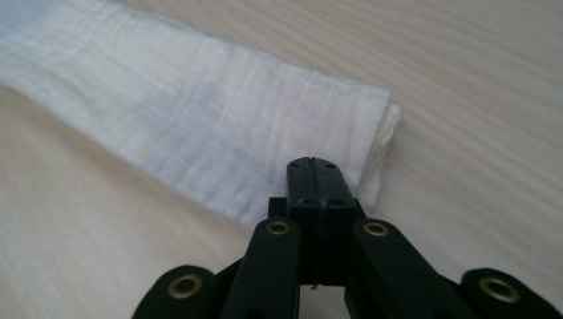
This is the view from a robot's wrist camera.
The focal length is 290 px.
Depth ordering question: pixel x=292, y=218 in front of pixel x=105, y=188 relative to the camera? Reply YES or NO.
YES

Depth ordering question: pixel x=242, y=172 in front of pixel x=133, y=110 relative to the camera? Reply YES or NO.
YES

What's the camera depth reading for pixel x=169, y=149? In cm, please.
The depth is 10.9cm.

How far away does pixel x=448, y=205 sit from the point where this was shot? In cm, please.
About 11.7cm.

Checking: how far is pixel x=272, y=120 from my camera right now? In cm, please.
Estimated at 11.5cm.

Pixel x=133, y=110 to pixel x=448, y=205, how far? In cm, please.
approx 13.8cm

